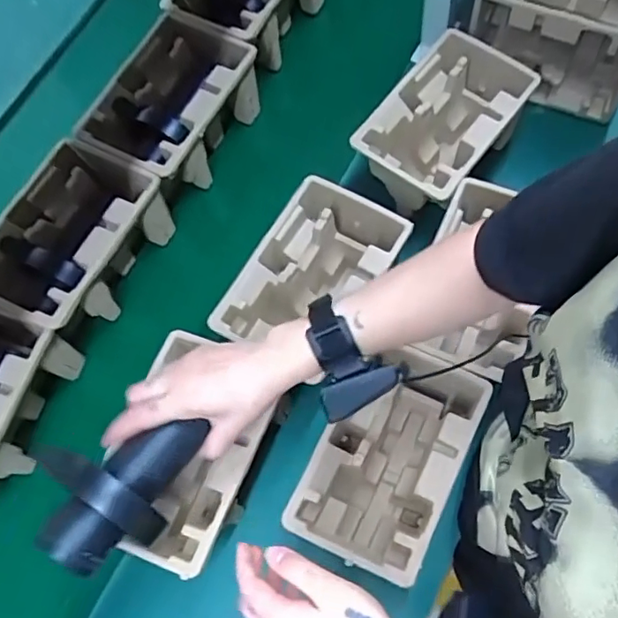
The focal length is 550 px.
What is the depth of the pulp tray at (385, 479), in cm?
61.3
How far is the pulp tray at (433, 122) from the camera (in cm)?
72.9
